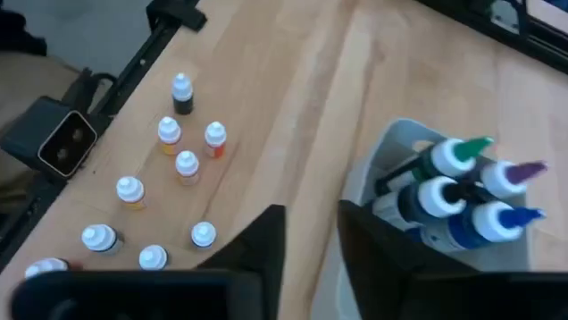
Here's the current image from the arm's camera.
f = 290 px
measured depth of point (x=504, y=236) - 205 millimeters
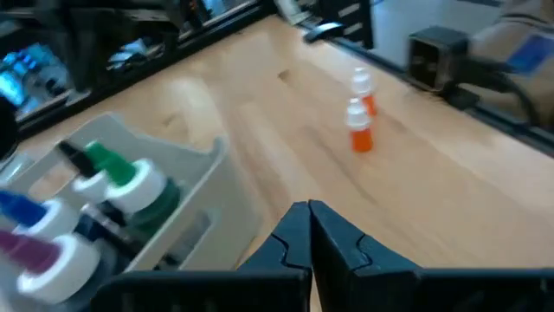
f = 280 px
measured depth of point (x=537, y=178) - 184 millimeters
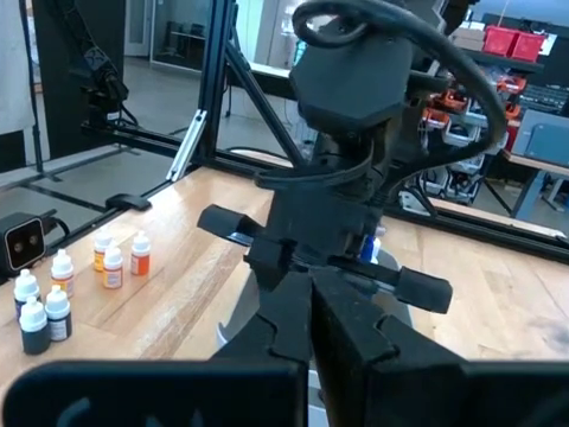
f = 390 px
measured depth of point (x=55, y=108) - 2502 millimeters
